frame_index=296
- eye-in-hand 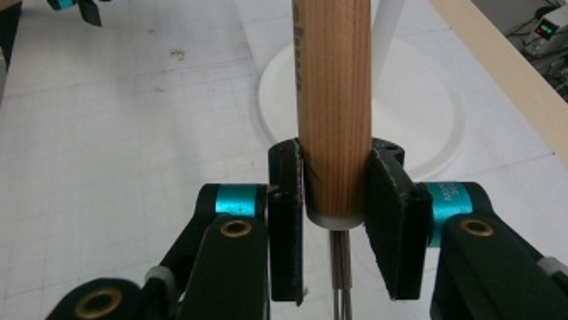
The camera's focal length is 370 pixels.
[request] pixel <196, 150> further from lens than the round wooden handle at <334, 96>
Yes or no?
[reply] Yes
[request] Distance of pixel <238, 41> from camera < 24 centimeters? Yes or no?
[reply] No
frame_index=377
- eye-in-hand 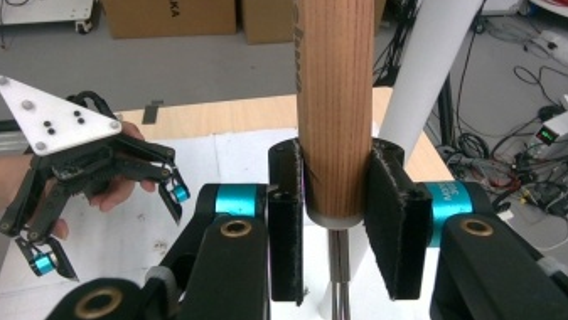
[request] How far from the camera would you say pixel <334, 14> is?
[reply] 8.0 centimeters
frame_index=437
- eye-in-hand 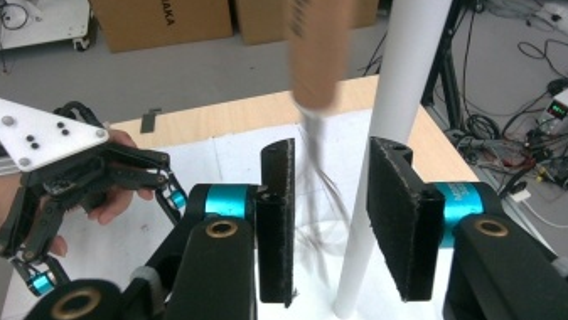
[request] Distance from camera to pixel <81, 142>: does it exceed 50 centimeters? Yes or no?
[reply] No
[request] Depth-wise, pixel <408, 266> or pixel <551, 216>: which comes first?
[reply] Pixel <408, 266>
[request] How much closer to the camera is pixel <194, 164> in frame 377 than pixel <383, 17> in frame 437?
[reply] 151.7 centimeters
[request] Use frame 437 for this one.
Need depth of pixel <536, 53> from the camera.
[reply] 175.0 centimeters
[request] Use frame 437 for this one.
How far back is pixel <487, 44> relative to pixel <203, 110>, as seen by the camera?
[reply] 120.0 centimeters
